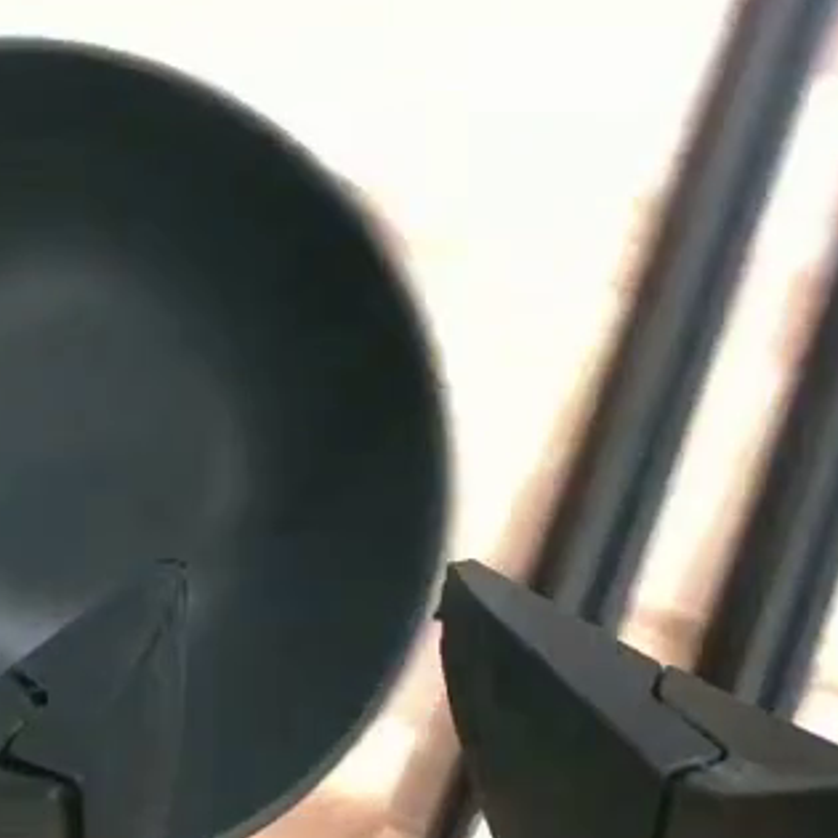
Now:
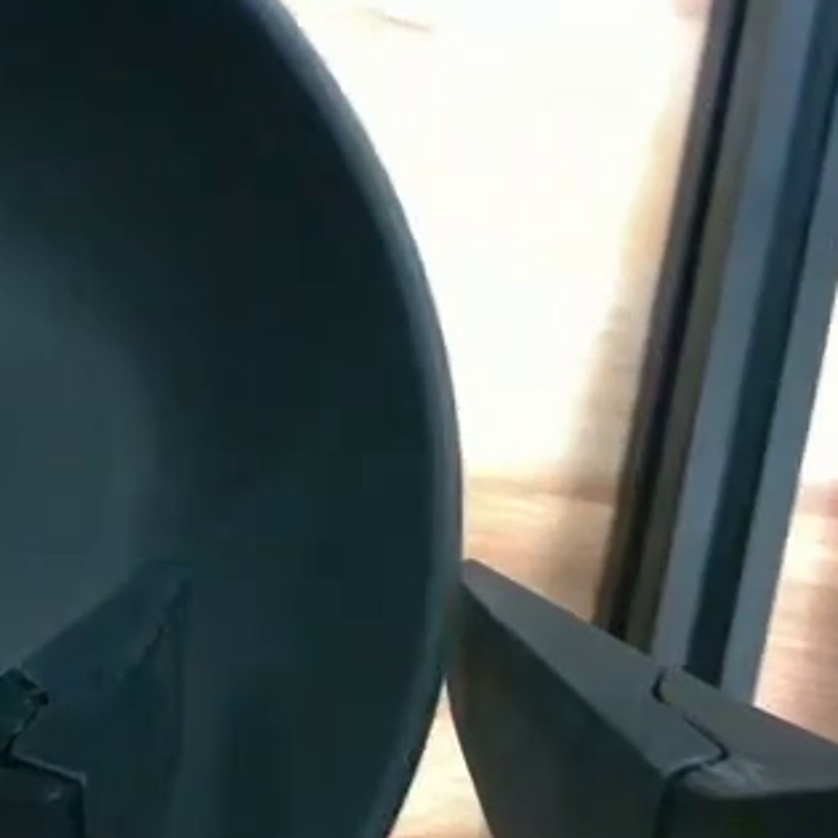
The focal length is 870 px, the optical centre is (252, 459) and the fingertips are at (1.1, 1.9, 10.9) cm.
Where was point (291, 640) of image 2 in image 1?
[309, 624]
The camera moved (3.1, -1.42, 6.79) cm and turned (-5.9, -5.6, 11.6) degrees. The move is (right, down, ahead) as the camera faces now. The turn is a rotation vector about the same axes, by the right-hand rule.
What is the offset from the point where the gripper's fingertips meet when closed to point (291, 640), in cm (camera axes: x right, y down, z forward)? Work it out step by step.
Same point in image 1: (309, 624)
Lens distortion: small
With the camera's turn undone = (309, 624) rotated by (5.9, 5.6, -11.6) degrees = (417, 511)
Parallax in y = 511 - 640 = -129 px
Pixels from centre = 511 - 459 = 52 px
Depth = (focal length * move down - pixels from centre * move ahead) / parallax = (870 * (-1.42) - 52 * 6.79) / (-129) = (-1235.4 - 353.08) / (-129) = -1588.48 / (-129) = 12.3 cm
Right of the camera = (x - centre x) * depth / focal length = (291 - 252) * 12.3 / 870 = 0.6 cm
Down from the camera = (y - centre y) * depth / focal length = (640 - 459) * 12.3 / 870 = 2.6 cm
From the fingertips = (right, down, depth) - fingertips = (0.6, 2.6, 12.3) - (1.1, 1.9, 10.9) = (-0.5, 0.7, 1.4) cm
Between the fingers? maybe
